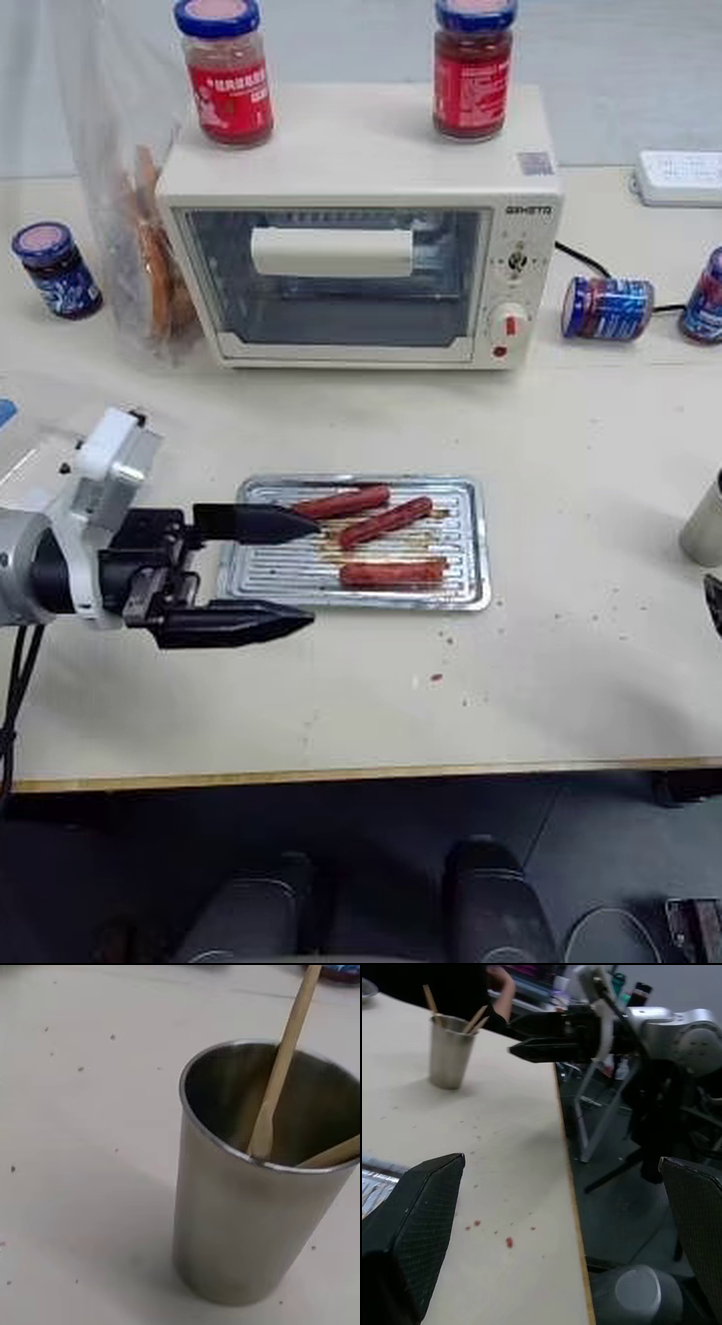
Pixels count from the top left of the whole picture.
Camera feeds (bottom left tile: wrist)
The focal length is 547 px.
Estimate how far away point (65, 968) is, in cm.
38.5
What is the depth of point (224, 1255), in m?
0.200
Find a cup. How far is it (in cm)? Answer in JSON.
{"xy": [265, 1173], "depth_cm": 16.1}
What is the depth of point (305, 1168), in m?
0.159
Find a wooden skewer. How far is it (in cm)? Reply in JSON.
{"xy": [283, 1050], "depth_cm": 18.2}
